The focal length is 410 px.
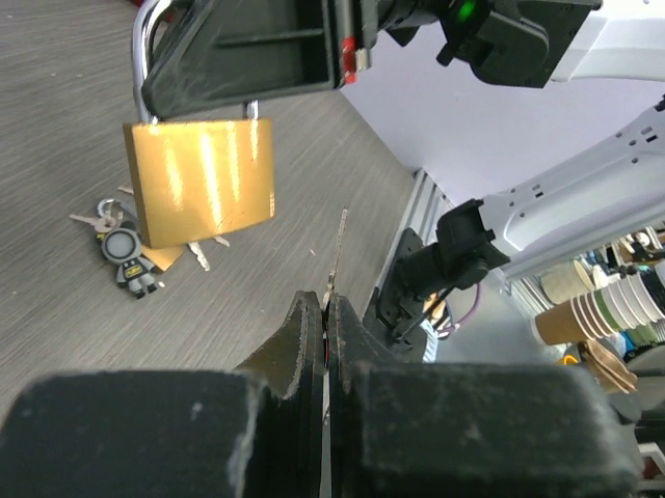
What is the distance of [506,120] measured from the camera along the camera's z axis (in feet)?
2.30

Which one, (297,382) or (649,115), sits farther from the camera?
(649,115)

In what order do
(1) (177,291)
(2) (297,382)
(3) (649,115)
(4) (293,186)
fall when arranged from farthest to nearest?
(4) (293,186), (3) (649,115), (1) (177,291), (2) (297,382)

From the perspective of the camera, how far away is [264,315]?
384 millimetres

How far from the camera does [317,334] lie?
0.348 ft

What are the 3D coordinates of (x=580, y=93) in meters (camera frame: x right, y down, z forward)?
(0.390, -0.249, 0.637)

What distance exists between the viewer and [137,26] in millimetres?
146

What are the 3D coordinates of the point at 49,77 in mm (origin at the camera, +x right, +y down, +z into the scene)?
(-238, -146, 338)

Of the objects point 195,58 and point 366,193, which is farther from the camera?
point 366,193

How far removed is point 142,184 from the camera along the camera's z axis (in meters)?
0.16

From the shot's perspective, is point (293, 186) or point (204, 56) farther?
point (293, 186)

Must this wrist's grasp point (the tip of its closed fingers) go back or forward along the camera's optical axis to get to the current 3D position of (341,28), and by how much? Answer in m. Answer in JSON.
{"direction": "forward", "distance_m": 0.027}

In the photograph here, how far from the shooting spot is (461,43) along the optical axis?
0.25 meters

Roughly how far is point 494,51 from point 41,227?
1.058 ft

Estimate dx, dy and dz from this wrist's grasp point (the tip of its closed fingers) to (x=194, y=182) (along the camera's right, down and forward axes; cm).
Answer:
(-5.4, -4.7, 1.8)

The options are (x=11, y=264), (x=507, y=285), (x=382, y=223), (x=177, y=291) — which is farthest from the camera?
(x=507, y=285)

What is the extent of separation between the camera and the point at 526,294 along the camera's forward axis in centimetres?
91.8

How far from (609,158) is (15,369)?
0.51m

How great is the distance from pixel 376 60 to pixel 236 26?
597mm

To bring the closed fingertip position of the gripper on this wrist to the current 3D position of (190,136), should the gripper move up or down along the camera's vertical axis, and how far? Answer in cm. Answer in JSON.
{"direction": "up", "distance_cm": 6.4}

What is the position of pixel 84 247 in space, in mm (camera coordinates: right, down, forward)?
(-183, -3, 298)

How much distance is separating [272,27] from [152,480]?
7.11 inches

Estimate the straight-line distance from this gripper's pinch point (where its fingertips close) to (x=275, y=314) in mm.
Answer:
255

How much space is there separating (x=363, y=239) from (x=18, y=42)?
40.6 cm

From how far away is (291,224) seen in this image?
469mm

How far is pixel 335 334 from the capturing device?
0.329ft
